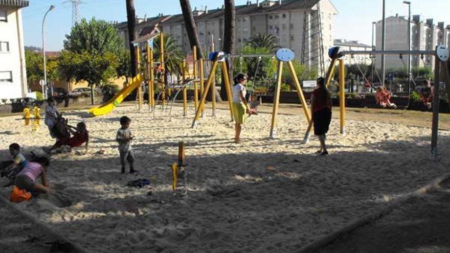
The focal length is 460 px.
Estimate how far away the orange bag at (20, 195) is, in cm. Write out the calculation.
Opposite edges: (9, 196), (31, 196)
True size ~ 31.2 cm
Apparent size = 31 - 9 = 22 px
Depth = focal length * true size / apparent size = 460 * 31.2 / 22 = 652.4 cm
